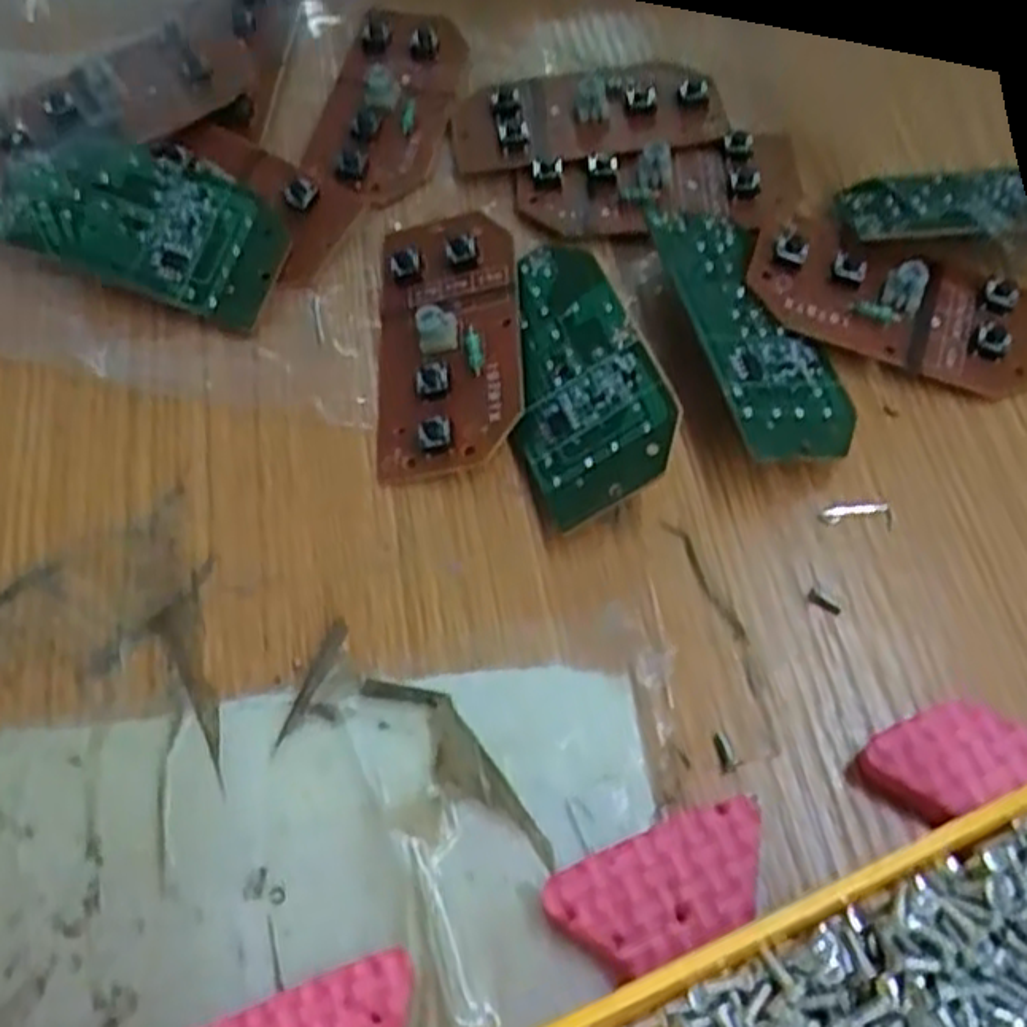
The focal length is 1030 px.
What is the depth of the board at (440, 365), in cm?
20.3
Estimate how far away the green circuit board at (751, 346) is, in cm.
19.9
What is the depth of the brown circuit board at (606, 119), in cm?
23.3
